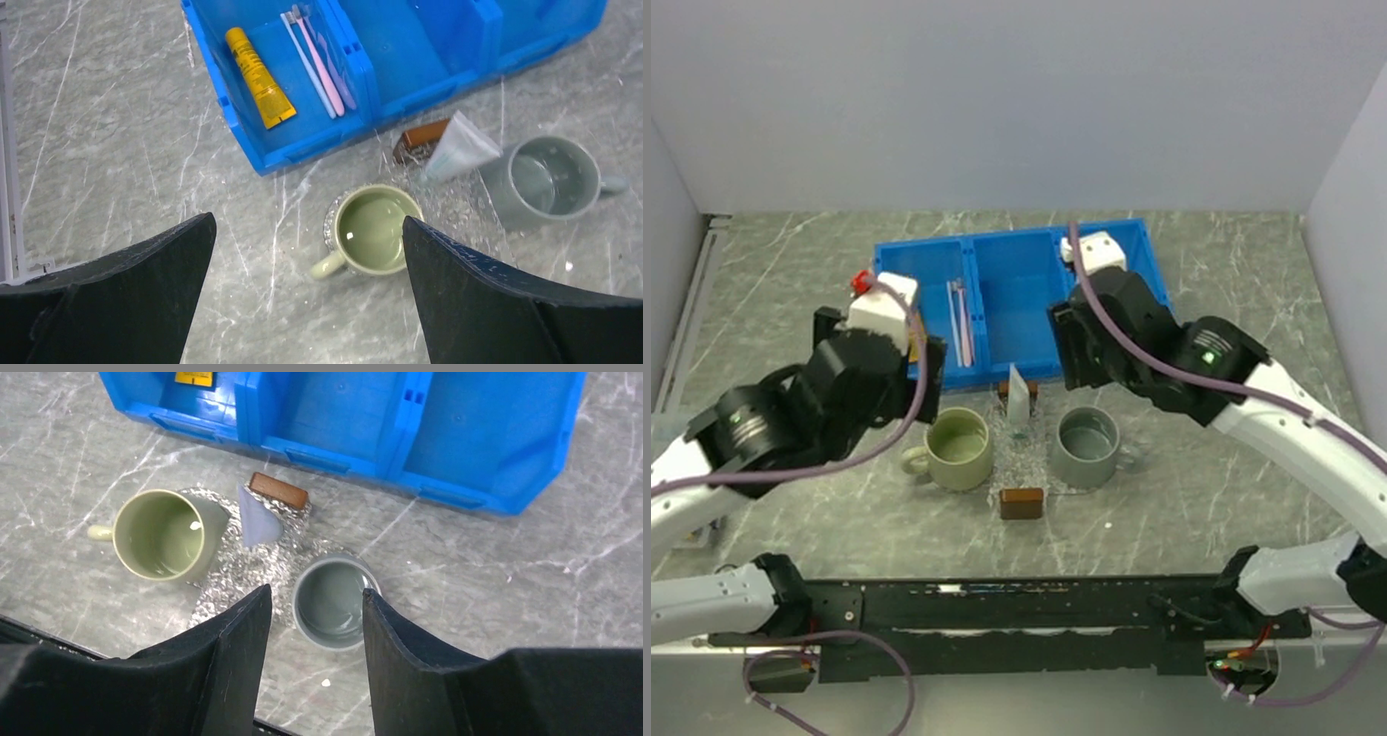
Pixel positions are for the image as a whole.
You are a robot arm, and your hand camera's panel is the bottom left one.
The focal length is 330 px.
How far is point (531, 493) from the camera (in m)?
0.33
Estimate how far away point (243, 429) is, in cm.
34.3
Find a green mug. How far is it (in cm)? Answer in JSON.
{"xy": [162, 533], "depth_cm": 39.1}
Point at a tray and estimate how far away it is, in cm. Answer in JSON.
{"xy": [228, 578], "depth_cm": 34.3}
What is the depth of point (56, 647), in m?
0.41
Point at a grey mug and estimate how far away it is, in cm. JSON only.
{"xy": [334, 604], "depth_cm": 40.5}
